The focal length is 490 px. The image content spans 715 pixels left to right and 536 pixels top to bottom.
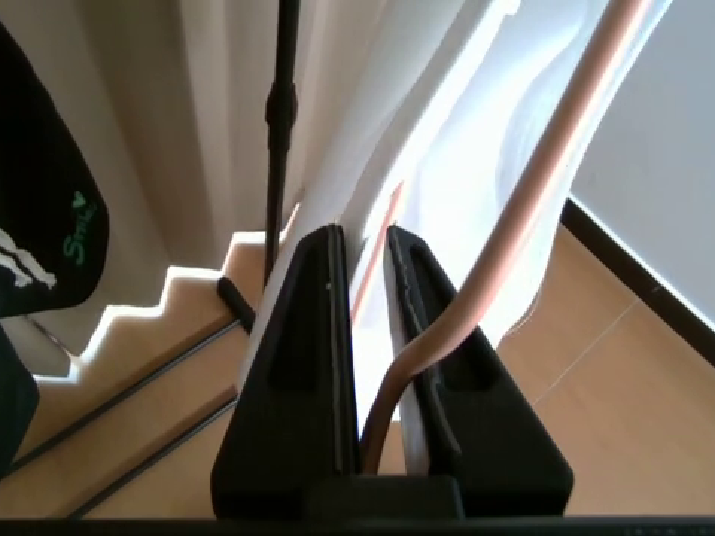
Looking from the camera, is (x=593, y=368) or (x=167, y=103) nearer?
(x=167, y=103)

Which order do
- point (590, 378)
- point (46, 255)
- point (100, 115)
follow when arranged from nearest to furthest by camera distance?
point (46, 255) < point (100, 115) < point (590, 378)

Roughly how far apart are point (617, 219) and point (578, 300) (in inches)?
9.90

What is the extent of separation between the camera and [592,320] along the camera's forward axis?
1432 millimetres

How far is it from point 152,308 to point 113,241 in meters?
0.305

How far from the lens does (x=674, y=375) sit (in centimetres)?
138.1

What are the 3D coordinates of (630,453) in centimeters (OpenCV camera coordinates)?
(68.8, 46.9, 125.3)

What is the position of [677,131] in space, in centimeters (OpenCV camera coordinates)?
(73.9, -31.6, 115.8)

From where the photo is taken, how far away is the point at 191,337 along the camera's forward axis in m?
1.193

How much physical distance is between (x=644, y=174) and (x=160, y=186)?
46.08 inches

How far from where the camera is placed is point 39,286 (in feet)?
1.371

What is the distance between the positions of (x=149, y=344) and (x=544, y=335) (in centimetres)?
105.8

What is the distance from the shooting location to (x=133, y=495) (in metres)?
0.994

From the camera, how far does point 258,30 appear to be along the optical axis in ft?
2.404

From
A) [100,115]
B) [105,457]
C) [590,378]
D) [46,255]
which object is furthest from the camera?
[590,378]

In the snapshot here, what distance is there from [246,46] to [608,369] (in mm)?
1230

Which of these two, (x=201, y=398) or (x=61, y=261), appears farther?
(x=201, y=398)

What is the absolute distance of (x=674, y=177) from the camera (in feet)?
3.988

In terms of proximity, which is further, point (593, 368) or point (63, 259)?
point (593, 368)

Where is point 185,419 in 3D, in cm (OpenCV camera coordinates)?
(-40.0, 35.2, 109.5)

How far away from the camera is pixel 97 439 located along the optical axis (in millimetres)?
1038

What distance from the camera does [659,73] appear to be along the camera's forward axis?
1123mm

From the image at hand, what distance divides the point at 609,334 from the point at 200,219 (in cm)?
116.9
